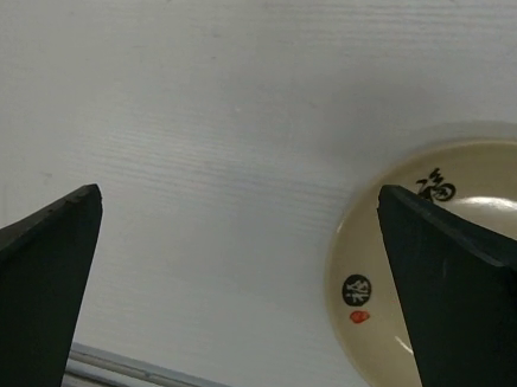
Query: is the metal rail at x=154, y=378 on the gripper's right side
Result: No.
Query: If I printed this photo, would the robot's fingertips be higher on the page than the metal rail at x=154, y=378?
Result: Yes.
